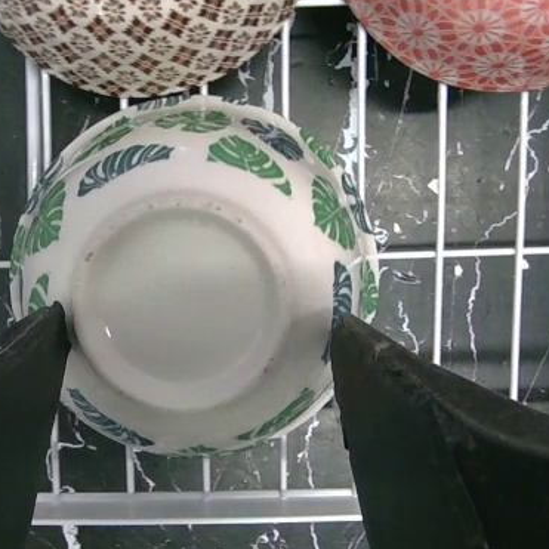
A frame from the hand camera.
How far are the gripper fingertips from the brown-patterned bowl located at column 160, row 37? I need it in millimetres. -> approximately 78 mm
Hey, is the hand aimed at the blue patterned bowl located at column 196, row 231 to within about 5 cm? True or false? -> true
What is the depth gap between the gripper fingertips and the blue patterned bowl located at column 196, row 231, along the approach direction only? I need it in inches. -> approximately 0.2 in
